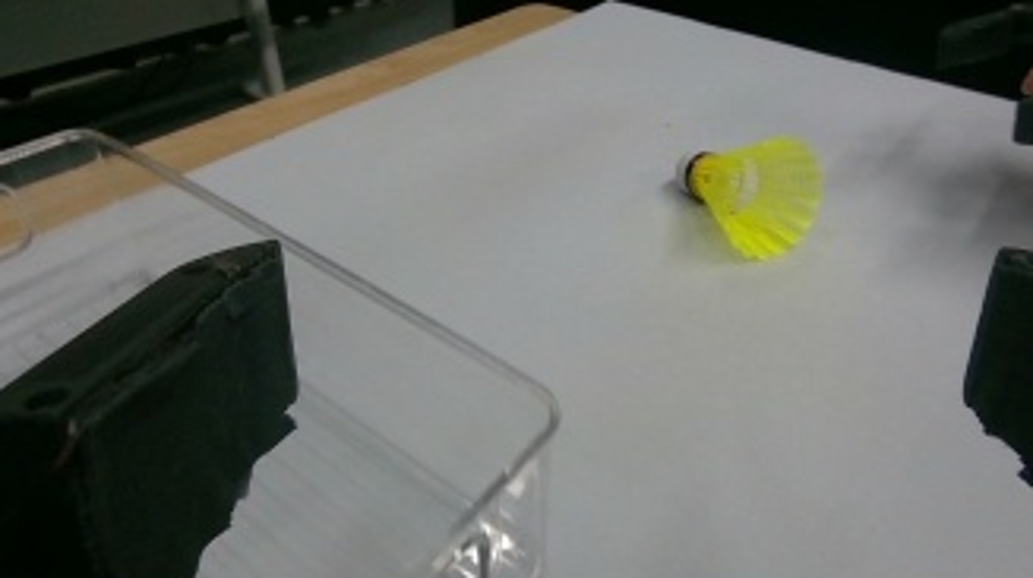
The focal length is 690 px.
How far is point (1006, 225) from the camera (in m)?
0.40
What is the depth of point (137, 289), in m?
0.33
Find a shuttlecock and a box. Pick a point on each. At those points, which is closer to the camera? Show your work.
Shuttlecock: pixel (753, 184), depth ≈ 37.6 cm
Box: pixel (386, 519), depth ≈ 23.4 cm
Comparison: 23.4 < 37.6
Closer: box
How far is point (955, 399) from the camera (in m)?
0.29
